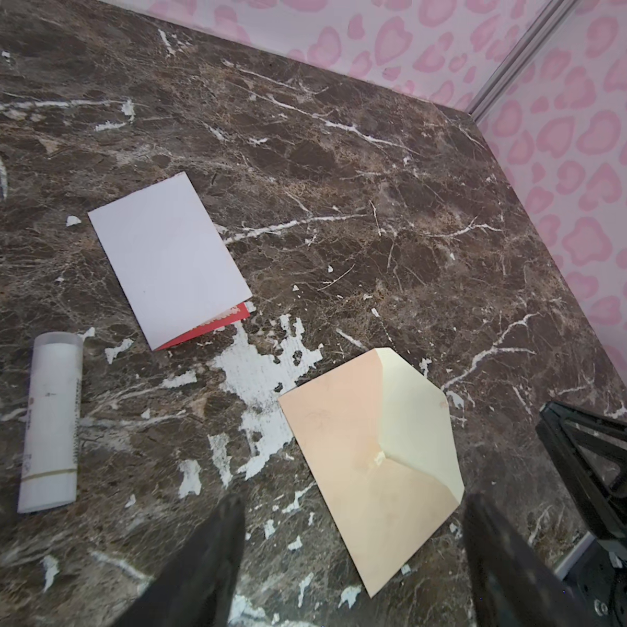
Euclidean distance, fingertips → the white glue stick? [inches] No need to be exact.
8 in
